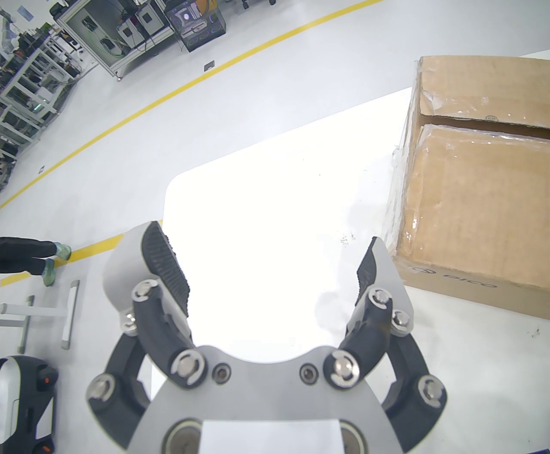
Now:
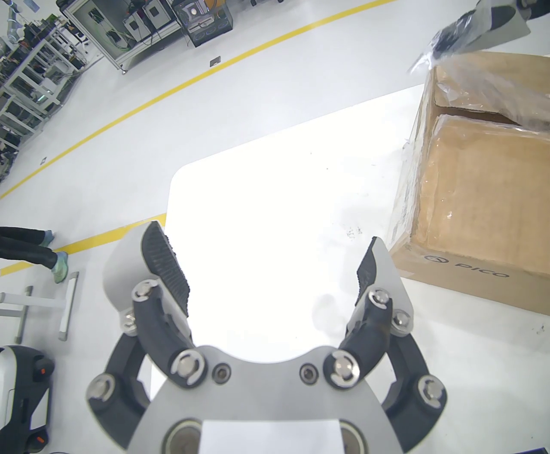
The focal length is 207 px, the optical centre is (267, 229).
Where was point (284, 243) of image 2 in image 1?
[278, 251]
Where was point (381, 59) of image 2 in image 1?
[374, 58]
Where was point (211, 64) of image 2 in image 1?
[205, 69]
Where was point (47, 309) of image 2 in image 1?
[49, 318]
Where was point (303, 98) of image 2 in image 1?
[297, 100]
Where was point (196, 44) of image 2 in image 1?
[189, 49]
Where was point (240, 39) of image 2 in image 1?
[233, 43]
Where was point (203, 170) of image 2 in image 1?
[198, 178]
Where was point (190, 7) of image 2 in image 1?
[183, 13]
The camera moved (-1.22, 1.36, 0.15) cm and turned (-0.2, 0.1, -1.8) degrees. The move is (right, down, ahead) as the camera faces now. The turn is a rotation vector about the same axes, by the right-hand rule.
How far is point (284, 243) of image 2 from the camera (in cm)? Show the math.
Match in image 1: (278, 251)
Lens distortion: small
Without the rotation = (278, 251) rotated by (0.2, -0.1, 1.8) degrees = (277, 251)
Parallax in y = 251 - 243 = 8 px, too small to triangulate
Depth by eye ≈ 37.9 cm
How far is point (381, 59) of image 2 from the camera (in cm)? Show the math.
Match in image 1: (374, 58)
Lens distortion: too large to triangulate
Depth by eye ≈ 126.0 cm
